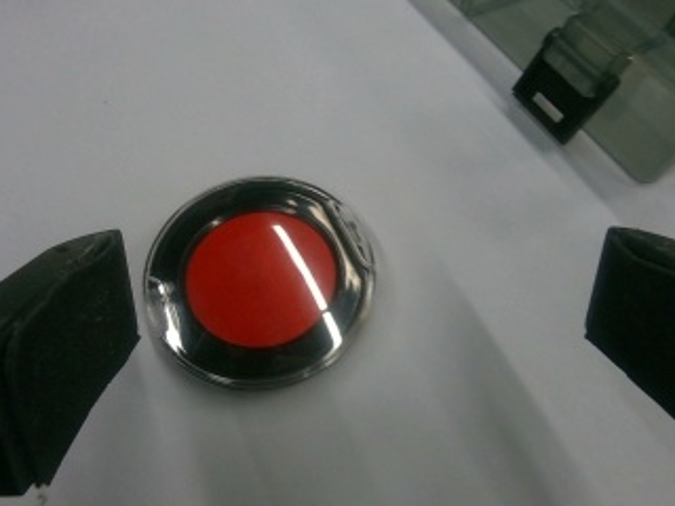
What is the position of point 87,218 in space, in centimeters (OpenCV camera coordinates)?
(-7.7, -1.1, 13.8)

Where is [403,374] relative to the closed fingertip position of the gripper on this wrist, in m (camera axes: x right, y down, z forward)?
(0.011, 0.025, 0.006)

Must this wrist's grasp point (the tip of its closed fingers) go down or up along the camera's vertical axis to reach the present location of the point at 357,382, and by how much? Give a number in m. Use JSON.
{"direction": "down", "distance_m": 0.027}

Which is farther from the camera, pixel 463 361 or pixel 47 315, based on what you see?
pixel 463 361

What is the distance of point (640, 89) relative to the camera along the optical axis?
0.130 m

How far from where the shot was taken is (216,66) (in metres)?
0.171

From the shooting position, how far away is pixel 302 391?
4.56 inches

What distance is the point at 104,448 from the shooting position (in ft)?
0.354

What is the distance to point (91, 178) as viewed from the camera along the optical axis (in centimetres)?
14.5

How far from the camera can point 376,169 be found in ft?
0.491

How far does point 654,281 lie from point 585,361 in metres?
0.056

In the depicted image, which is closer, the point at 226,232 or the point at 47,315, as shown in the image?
the point at 47,315

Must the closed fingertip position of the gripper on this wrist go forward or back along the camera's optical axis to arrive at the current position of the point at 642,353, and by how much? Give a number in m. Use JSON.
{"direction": "back", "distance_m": 0.035}

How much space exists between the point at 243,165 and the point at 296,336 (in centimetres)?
6.3

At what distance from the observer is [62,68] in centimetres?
16.8

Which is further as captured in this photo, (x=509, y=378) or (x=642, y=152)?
(x=642, y=152)

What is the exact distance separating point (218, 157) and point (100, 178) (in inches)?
1.50

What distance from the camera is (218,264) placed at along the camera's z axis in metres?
0.124

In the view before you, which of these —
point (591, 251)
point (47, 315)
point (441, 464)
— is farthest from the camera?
point (591, 251)

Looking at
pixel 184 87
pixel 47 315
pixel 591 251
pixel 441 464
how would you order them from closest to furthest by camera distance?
pixel 47 315, pixel 441 464, pixel 591 251, pixel 184 87

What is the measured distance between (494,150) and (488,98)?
25 millimetres

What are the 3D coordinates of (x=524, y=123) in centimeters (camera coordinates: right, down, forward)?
(6.5, -4.5, 16.1)

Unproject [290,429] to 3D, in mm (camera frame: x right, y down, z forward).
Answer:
(-12, 43, 111)

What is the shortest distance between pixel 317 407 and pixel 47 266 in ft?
0.230

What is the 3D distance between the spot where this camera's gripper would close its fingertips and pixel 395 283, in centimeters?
2.1

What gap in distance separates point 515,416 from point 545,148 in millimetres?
90

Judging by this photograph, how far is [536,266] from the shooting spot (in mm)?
135
